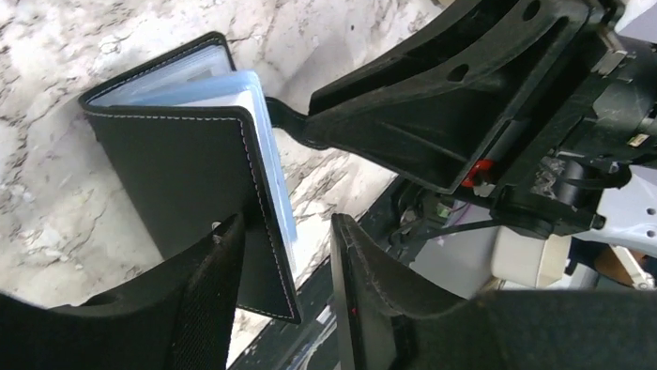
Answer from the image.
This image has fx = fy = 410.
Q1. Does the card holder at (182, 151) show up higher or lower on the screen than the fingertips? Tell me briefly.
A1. In the 2D image, the card holder at (182, 151) appears higher than the fingertips.

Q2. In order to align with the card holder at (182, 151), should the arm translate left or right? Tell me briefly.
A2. Left for the card holder.

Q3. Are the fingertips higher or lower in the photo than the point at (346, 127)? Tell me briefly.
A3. In the photo, the fingertips appear lower than the point at (346, 127).

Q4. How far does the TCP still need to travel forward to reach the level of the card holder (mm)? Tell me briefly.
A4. 19 millimetres ahead.

